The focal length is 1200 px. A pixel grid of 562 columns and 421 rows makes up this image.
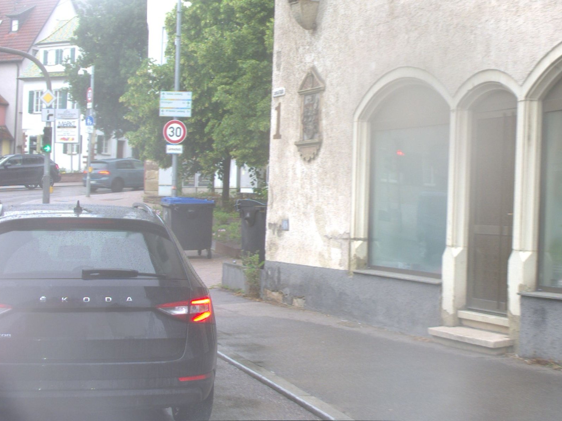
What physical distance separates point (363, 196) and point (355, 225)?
0.38 meters

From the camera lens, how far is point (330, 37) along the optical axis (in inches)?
608

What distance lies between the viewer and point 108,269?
669cm

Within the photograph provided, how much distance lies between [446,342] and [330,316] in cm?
307

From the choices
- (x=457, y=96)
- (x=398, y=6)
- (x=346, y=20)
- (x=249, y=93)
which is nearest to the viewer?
(x=457, y=96)

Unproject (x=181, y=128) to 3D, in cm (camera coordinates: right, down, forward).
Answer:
(-248, -203, 2997)

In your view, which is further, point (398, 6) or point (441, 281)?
point (398, 6)

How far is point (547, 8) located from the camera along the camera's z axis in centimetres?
1085

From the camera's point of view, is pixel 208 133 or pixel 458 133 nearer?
pixel 458 133

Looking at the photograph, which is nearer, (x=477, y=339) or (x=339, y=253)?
(x=477, y=339)

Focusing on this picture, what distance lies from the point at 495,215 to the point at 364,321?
2.60 meters

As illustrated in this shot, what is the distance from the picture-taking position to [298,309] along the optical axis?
51.2 ft

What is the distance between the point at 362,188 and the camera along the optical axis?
14.4m

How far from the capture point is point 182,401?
21.9ft

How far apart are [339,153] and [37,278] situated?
8736 millimetres

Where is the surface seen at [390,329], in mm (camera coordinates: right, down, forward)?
(1228, 1337, 13524)

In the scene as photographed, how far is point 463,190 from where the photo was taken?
12.2 m

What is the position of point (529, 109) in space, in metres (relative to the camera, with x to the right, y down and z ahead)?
(2.29, -0.92, 11.05)

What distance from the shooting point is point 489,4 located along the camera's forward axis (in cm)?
1181

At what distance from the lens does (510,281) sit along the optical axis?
1152 centimetres

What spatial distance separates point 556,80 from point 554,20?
21.1 inches

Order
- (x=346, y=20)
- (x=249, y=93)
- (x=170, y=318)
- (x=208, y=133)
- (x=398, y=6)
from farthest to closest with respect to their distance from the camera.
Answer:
(x=208, y=133)
(x=249, y=93)
(x=346, y=20)
(x=398, y=6)
(x=170, y=318)

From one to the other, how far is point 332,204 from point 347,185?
496 millimetres
